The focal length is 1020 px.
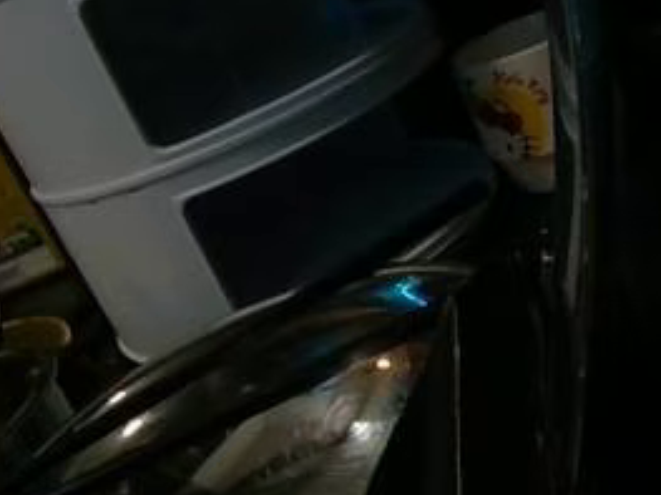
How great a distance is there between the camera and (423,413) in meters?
0.079

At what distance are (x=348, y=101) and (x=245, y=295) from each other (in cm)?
10.5

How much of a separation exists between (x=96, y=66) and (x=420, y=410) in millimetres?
403

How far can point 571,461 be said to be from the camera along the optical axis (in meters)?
0.073

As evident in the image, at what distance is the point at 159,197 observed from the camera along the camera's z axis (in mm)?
474

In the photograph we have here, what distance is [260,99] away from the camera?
488mm

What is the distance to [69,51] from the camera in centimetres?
45.8

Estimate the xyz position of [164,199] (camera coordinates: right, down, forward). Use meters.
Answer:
(-0.074, -0.023, 0.474)

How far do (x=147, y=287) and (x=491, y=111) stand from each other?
7.65 inches

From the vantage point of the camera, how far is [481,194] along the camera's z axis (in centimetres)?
53.5

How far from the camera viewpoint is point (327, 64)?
491 mm

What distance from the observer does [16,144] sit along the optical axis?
51.7 centimetres

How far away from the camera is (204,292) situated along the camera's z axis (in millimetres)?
490

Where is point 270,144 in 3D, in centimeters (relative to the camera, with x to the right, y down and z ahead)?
(-2.7, -4.8, 46.4)

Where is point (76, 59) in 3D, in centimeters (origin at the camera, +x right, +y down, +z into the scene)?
(-11.2, -8.5, 45.8)
